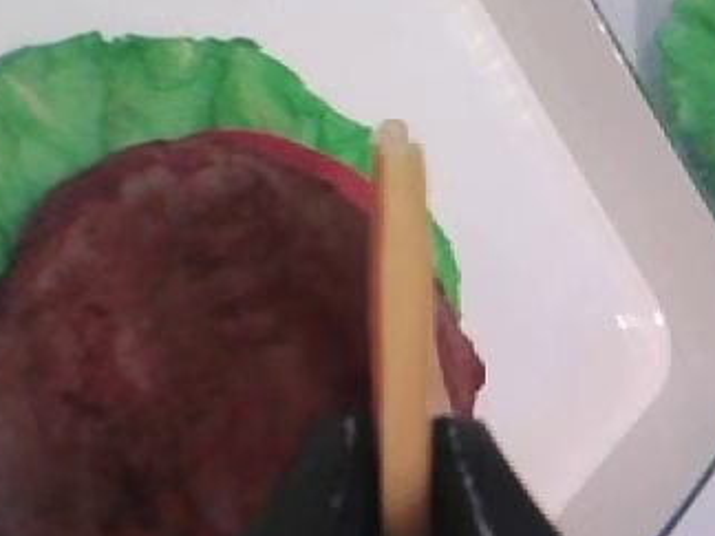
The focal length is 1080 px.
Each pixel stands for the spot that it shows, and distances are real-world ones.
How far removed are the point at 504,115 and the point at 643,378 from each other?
7.8 centimetres

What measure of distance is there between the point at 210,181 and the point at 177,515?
0.05 meters

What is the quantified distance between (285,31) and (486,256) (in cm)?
7.2

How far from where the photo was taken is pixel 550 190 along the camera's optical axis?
0.907ft

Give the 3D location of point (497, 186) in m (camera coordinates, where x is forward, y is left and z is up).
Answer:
(0.267, -0.035, 0.020)

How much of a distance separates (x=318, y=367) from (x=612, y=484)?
0.372 feet

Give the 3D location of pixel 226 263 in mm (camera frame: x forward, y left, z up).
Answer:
(174, 21, 1)

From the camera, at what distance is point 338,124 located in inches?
8.47

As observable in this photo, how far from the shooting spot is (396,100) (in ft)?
0.84

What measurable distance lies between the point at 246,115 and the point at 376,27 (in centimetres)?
6.4

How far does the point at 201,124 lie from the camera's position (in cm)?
20.0

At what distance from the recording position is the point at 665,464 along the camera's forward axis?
0.861 ft

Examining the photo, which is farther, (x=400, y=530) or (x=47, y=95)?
(x=47, y=95)

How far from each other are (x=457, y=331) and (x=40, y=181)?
0.08 metres

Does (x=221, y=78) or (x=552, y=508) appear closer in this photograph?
(x=221, y=78)

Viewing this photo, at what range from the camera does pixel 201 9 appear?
0.756 ft

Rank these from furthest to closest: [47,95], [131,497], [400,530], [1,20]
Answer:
[1,20] → [47,95] → [131,497] → [400,530]

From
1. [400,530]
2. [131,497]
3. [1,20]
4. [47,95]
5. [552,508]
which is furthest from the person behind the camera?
[552,508]

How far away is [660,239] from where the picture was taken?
0.919ft

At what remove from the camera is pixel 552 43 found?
271 millimetres

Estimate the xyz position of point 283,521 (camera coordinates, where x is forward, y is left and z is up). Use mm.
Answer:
(94, 6, -22)

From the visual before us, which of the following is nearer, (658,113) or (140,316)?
(140,316)

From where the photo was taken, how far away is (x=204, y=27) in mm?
230
